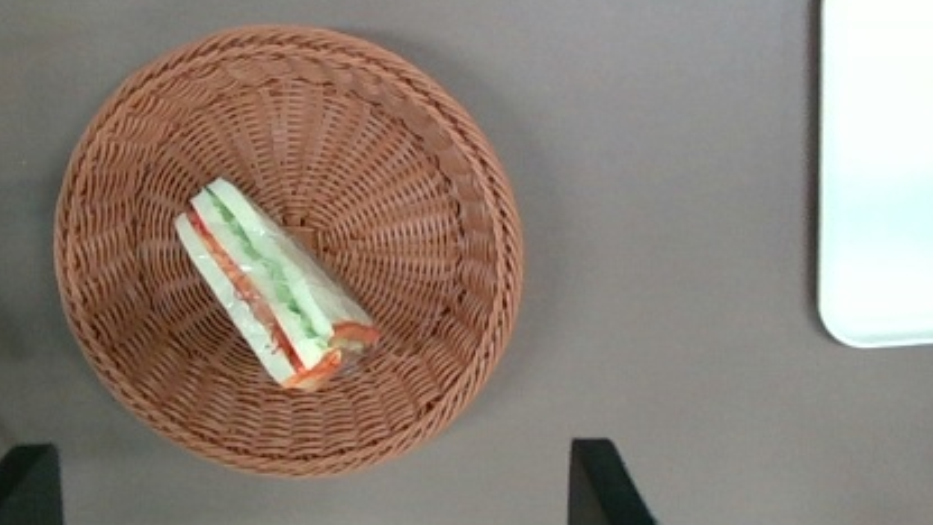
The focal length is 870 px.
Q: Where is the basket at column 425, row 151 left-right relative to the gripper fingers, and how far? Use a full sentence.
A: Seen from the wrist camera, the basket at column 425, row 151 is offset from the fingertips by 0.5 in to the right.
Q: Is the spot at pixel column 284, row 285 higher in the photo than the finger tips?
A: Yes.
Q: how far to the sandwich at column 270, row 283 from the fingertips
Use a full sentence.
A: From the fingertips, the distance to the sandwich at column 270, row 283 comes to 13.9 in.
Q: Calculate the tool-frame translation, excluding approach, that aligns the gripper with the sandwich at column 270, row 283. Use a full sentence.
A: The sideways and vertical offset from the gripper's axis to the sandwich at column 270, row 283 is 3.1 in to the left and 2.9 in down.
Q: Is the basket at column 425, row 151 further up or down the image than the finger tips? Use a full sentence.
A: In the image, the basket at column 425, row 151 appears further up.
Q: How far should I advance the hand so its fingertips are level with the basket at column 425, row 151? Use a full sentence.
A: The fingertips would draw even with the basket at column 425, row 151 after a forward move of 16.0 in.
